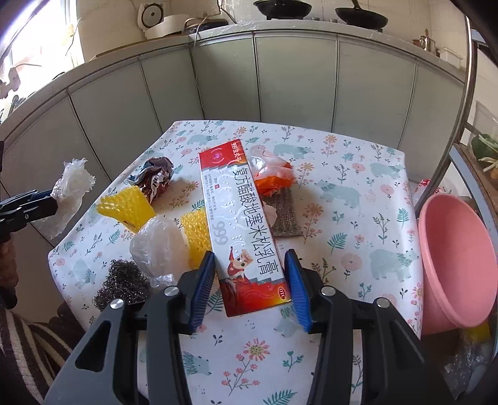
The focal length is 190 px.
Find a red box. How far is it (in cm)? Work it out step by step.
Position in the image: (243, 224)
Edge pixels: (209, 233), (267, 220)
Apparent size = √((267 - 209)² + (233 - 220)²) = 59 px
Real size ≈ 3.9 cm
Depth = focal length × real size / apparent size = 190 × 3.9 / 59 = 12.6 cm
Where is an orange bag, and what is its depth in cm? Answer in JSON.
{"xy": [272, 176], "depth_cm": 20.7}
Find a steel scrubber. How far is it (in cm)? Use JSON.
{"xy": [121, 283], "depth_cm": 13.6}
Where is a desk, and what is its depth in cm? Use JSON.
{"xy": [358, 199], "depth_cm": 22.8}
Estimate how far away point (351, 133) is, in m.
0.864
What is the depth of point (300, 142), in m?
0.322
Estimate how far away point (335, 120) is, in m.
0.851
